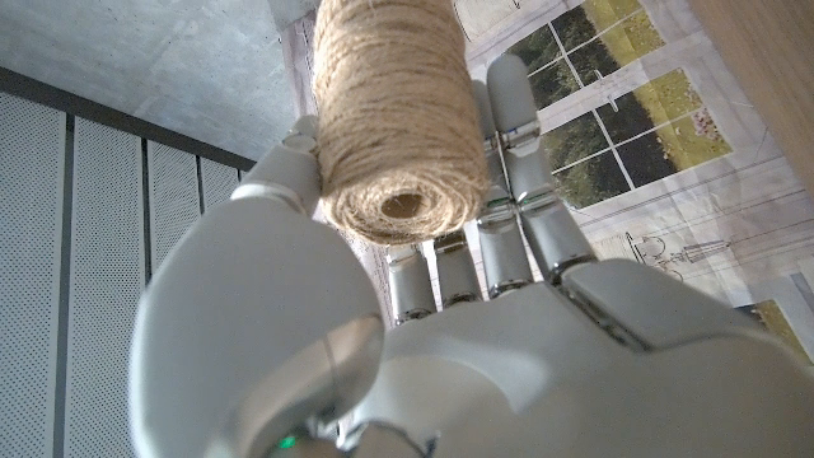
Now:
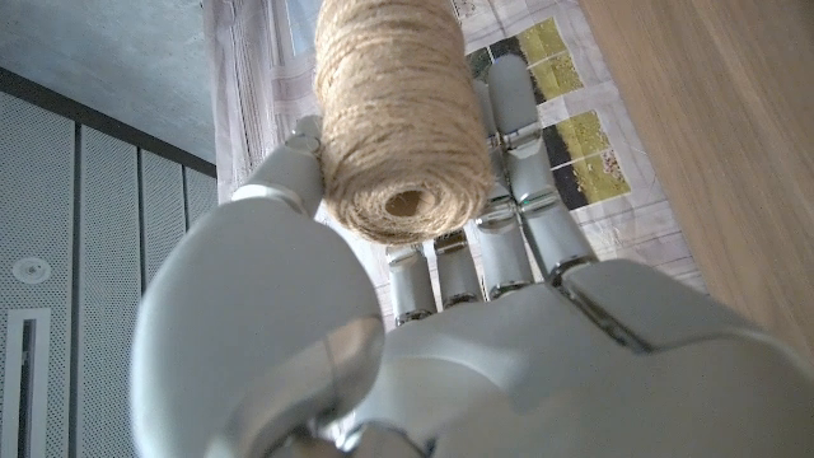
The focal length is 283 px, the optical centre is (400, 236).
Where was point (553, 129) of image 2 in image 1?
[630, 96]
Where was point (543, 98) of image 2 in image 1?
[616, 66]
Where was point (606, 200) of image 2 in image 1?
[700, 165]
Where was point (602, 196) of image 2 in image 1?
[695, 161]
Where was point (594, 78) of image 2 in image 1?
[679, 32]
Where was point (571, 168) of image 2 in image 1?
[655, 135]
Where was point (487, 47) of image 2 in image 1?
[549, 24]
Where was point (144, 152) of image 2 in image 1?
[242, 172]
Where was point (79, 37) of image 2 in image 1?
[196, 88]
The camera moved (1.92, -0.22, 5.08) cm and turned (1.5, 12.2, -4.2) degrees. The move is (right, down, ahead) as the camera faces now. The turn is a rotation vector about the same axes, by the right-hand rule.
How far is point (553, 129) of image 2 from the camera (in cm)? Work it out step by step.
Match in image 1: (630, 96)
Lens distortion: small, but non-square pixels can throw off triangulation
Estimated depth ≈ 50.4 cm
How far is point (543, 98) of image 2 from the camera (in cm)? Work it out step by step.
Match in image 1: (616, 66)
Lens distortion: small, but non-square pixels can throw off triangulation
Estimated depth ≈ 51.9 cm
